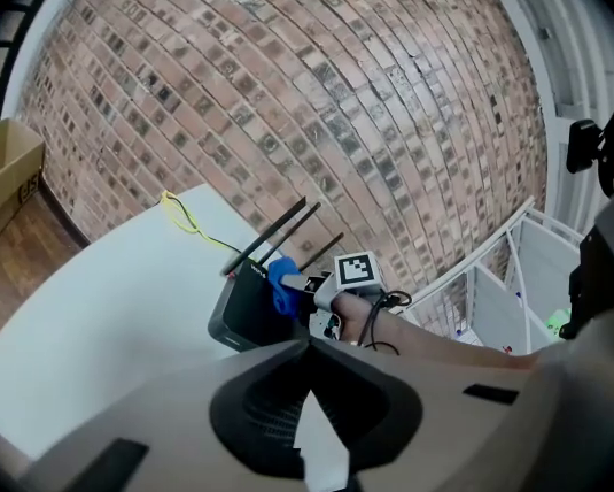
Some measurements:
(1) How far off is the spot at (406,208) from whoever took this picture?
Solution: I'd say 57.8 cm.
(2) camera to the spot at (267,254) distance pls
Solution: Roughly 38.5 cm from the viewpoint.
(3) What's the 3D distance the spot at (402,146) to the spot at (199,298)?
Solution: My estimate is 67.0 cm.
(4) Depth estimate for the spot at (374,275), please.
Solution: Roughly 25.0 cm.
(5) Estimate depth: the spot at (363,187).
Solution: 53.3 cm, roughly.
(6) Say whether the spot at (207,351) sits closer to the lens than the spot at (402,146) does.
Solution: yes
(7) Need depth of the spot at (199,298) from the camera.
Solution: It's 25.2 cm away.
